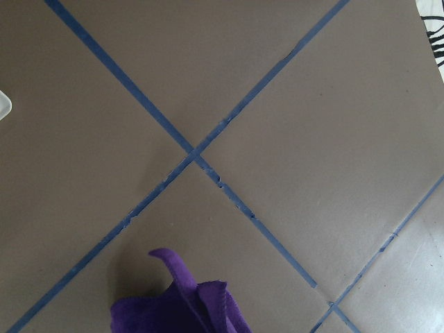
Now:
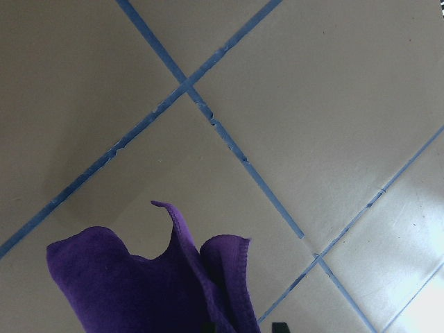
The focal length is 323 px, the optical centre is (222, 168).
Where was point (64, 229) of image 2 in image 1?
[84, 294]
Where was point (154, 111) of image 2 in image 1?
[164, 180]
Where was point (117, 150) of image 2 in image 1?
[131, 218]
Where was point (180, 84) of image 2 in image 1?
[188, 154]
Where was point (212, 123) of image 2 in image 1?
[219, 186]
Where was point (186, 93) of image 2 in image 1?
[193, 161]
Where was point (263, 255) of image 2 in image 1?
[277, 307]
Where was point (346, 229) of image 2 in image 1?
[360, 275]
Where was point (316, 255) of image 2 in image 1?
[330, 303]
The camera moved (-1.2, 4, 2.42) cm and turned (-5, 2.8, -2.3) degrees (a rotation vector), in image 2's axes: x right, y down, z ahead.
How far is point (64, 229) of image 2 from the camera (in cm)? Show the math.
Match in image 1: (84, 294)
Lens distortion: small
With the camera's turn undone = (84, 294) rotated by (5, -2.8, 2.3) degrees = (65, 259)
Shift in y = 259 - 229 = 30 px
Pixels from centre = 259 - 168 = 91 px
Depth = (focal length · move down - pixels from centre · move ahead) / shift = (323 · 4 - 91 · 2.42) / 30 = (1292 - 220.22) / 30 = 1071.78 / 30 = 35.7 cm
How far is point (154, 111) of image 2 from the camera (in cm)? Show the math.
Match in image 1: (164, 180)
Lens distortion: small
With the camera's turn undone = (164, 180) rotated by (5, -2.8, 2.3) degrees = (148, 149)
Shift in y = 149 - 111 = 38 px
Pixels from centre = 149 - 168 = -19 px
Depth = (focal length · move down - pixels from centre · move ahead) / shift = (323 · 4 - (-19) · 2.42) / 38 = (1292 - (-45.98)) / 38 = 1337.98 / 38 = 35.2 cm
